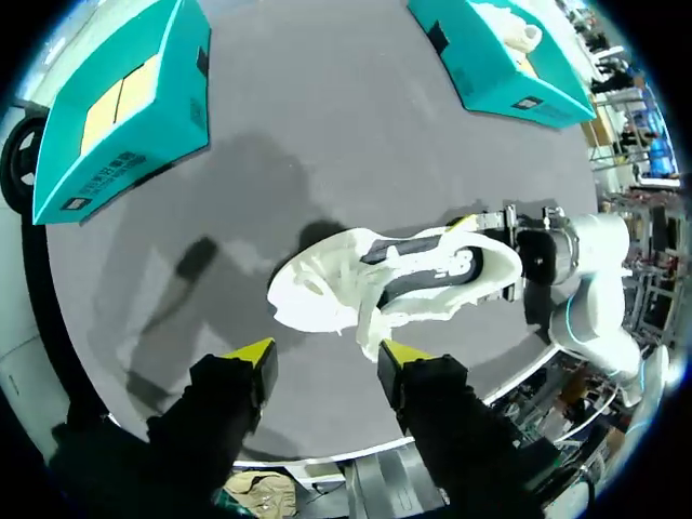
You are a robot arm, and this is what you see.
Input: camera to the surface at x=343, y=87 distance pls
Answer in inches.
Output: 10.1 in
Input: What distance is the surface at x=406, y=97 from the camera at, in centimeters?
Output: 26.6 cm
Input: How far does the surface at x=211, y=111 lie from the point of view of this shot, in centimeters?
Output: 24.3 cm
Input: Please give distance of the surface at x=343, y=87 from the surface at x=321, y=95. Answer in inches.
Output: 1.4 in
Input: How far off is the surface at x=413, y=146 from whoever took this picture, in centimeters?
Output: 27.9 cm
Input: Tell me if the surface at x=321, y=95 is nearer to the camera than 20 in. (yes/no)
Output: Yes
